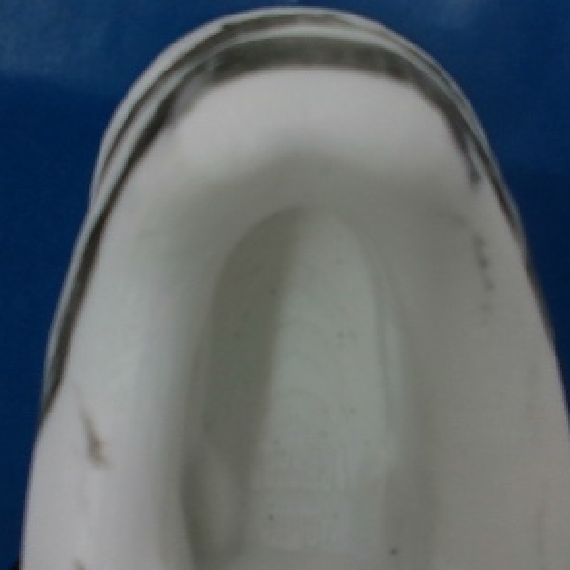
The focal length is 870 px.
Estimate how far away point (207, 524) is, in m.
0.13
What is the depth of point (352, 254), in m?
0.12
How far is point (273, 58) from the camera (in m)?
0.11
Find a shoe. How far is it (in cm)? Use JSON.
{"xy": [304, 526], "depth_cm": 12.5}
